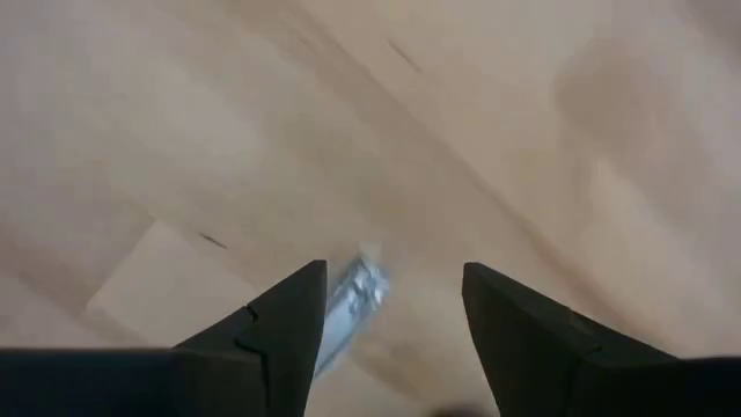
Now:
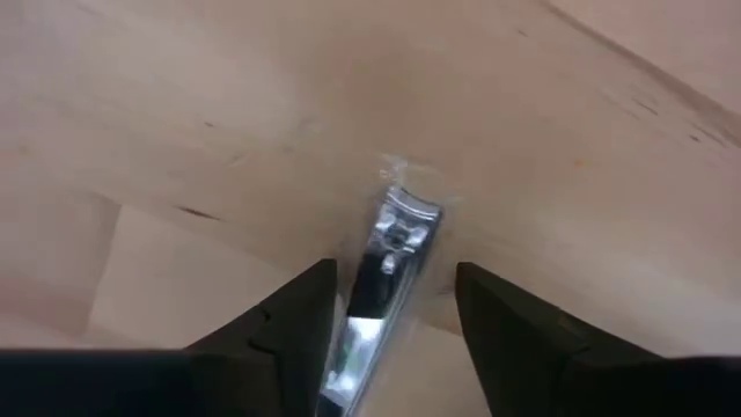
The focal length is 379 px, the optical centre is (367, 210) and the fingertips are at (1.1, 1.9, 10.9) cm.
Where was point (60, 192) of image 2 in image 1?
[113, 199]
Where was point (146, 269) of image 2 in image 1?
[154, 271]
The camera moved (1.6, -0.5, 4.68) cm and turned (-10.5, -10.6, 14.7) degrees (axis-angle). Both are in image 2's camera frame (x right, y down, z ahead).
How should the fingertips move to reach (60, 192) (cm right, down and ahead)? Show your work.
Match in image 1: (113, 199)
Lens distortion: small
With the camera's turn undone = (113, 199) rotated by (10.5, 10.6, -14.7) degrees = (199, 185)
Shift in x = 199 − 60 = 139 px
Pixels from centre = 199 − 367 = -168 px
Depth = (focal length × move right − pixels from centre × move ahead) / shift = (379 × 1.6 − (-168) × 4.68) / 139 = (606.4 − (-786.24)) / 139 = 1392.64 / 139 = 10.0 cm
Right of the camera = (x − centre x) × depth / focal length = (60 − 367) × 10.0 / 379 = -8.1 cm
Down from the camera = (y − centre y) × depth / focal length = (192 − 210) × 10.0 / 379 = -0.5 cm
Offset = (right, down, depth) − fingertips = (-8.1, -0.5, 10.0) − (1.1, 1.9, 10.9) = (-9.2, -2.4, -0.9) cm
Between the fingers? no
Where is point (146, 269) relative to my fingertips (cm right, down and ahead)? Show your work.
Match in image 1: (154, 271)
Lens distortion: small
With the camera's turn undone = (154, 271) rotated by (10.5, 10.6, -14.7) degrees = (253, 238)
Shift in x = 253 − 146 = 107 px
Pixels from centre = 253 − 367 = -114 px
Depth = (focal length × move right − pixels from centre × move ahead) / shift = (379 × 1.6 − (-114) × 4.68) / 107 = (606.4 − (-533.52)) / 107 = 1139.92 / 107 = 10.7 cm
Right of the camera = (x − centre x) × depth / focal length = (146 − 367) × 10.7 / 379 = -6.2 cm
Down from the camera = (y − centre y) × depth / focal length = (269 − 210) × 10.7 / 379 = 1.7 cm
Offset = (right, down, depth) − fingertips = (-6.2, 1.7, 10.7) − (1.1, 1.9, 10.9) = (-7.3, -0.2, -0.2) cm
Between the fingers? no
